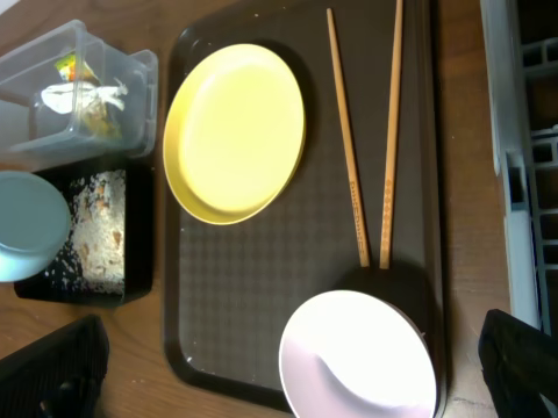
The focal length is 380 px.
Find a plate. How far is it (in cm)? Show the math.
Location: (234, 137)
Edges: (205, 221), (263, 47)
Size in pixels = sqrt((263 - 205)^2 + (221 - 47)^2) = 183 px
Actual size ≈ 18.3 cm
Depth = focal length * actual size / size in pixels = 380 * 18.3 / 183 = 38.0 cm
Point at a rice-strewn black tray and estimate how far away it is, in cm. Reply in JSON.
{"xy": [45, 286], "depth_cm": 58.0}
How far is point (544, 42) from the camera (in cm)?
25.0
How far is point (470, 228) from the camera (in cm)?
27.8
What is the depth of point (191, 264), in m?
0.42
